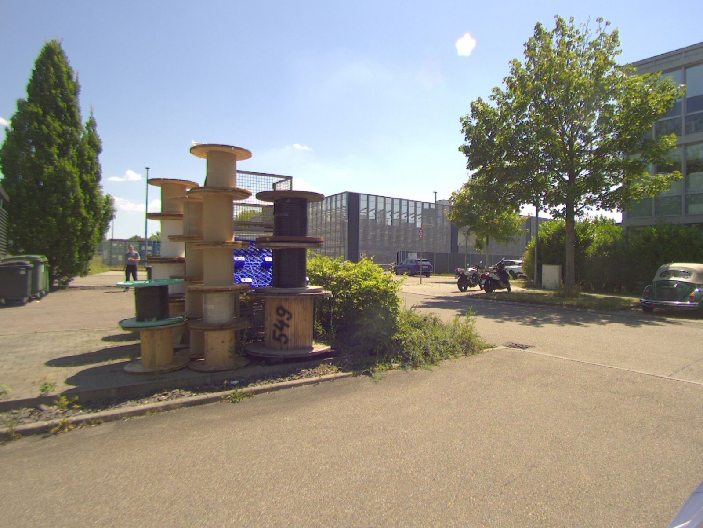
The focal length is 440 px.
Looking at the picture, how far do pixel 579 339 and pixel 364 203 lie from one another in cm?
4460

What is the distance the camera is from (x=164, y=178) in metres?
6.97

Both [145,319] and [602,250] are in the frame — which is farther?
[602,250]

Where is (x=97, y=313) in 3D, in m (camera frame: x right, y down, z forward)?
(-6.29, 1.16, 11.16)

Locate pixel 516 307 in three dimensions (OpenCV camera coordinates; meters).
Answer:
(5.03, 1.27, 13.10)

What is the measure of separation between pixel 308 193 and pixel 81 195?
48.3ft

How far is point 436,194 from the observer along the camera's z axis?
135 ft

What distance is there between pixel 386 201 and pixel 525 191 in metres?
38.5

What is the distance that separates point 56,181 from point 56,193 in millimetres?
448

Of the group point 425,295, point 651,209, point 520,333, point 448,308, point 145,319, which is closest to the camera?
point 145,319

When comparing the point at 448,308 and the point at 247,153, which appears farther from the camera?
the point at 448,308

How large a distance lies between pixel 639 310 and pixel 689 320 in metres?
1.80

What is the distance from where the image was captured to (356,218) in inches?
2027

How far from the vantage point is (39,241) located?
16348mm

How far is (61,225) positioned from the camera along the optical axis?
18.6 meters

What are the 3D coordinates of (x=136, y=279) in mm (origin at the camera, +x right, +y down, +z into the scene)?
(-2799, 197, 5842)

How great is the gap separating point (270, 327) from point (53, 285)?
1555cm

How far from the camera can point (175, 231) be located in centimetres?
723

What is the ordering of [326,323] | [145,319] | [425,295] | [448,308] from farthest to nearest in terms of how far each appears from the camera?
1. [425,295]
2. [448,308]
3. [326,323]
4. [145,319]

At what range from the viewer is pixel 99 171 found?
710 inches

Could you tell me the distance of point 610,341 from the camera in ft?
26.1

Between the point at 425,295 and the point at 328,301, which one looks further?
the point at 425,295

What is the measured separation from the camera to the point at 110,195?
104 ft
